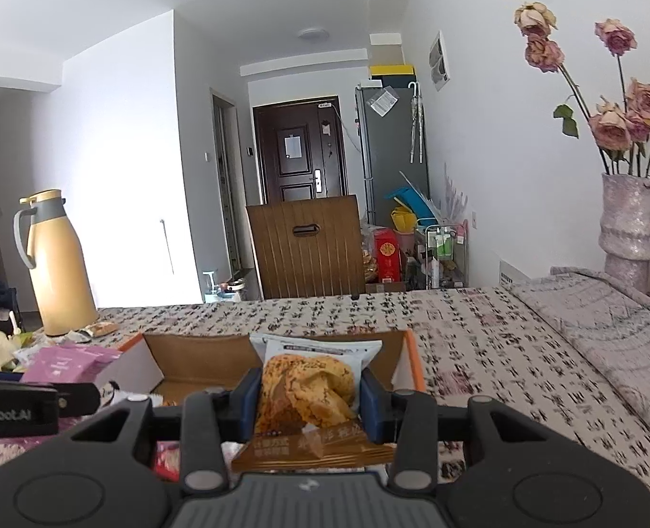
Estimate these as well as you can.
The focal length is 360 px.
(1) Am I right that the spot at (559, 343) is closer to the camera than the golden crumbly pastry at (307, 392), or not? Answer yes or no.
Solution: No.
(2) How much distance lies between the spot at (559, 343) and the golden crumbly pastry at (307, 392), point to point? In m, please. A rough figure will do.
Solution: 0.45 meters.
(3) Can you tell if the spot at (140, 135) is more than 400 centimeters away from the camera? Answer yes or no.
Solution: No.
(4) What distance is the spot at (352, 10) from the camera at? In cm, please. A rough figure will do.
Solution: 280 centimeters.
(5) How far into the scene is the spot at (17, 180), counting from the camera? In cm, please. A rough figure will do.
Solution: 268 centimeters.
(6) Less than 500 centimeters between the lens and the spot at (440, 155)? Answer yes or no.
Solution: Yes.
